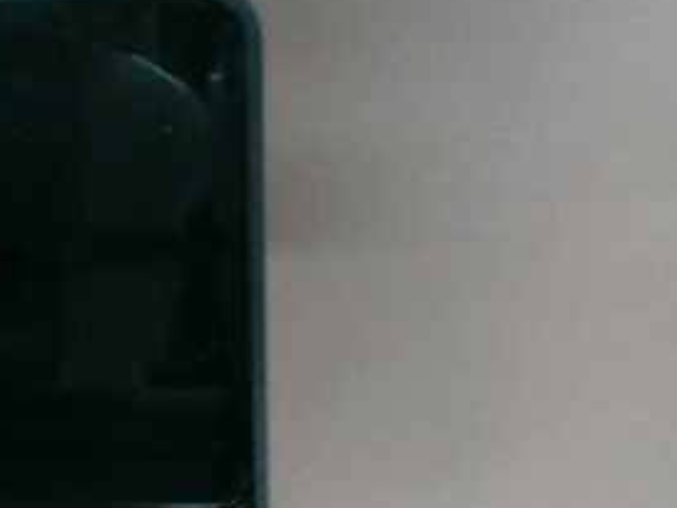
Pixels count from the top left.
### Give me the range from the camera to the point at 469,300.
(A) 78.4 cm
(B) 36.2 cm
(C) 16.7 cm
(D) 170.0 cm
(B) 36.2 cm

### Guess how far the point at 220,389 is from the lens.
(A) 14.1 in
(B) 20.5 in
(A) 14.1 in

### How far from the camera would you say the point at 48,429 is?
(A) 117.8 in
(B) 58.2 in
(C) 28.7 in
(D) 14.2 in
(D) 14.2 in

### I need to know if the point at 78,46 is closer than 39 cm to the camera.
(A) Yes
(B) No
(A) Yes

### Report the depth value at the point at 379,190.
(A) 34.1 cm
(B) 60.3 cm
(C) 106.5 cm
(A) 34.1 cm

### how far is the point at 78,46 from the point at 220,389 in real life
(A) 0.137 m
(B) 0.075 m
(A) 0.137 m

